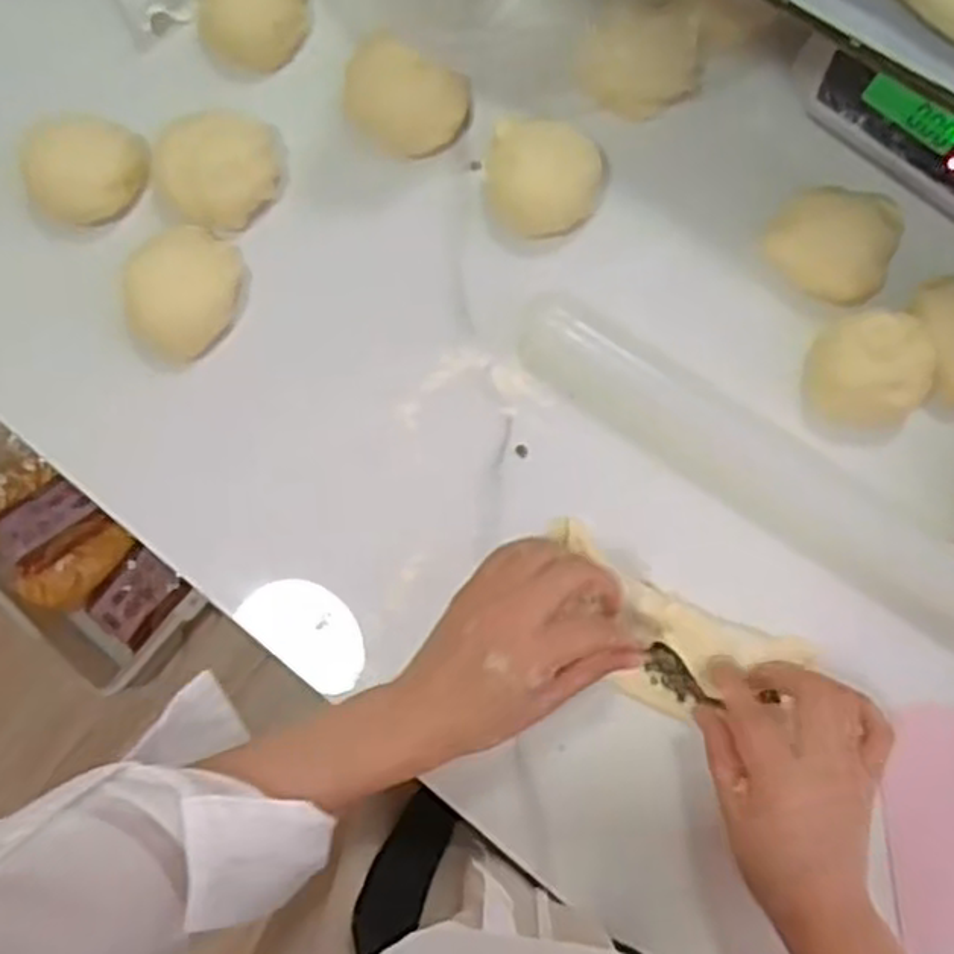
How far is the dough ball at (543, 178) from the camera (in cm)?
55.8
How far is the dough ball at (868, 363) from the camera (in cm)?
53.1
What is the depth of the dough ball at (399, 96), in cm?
56.2
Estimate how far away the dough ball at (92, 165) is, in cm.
58.6
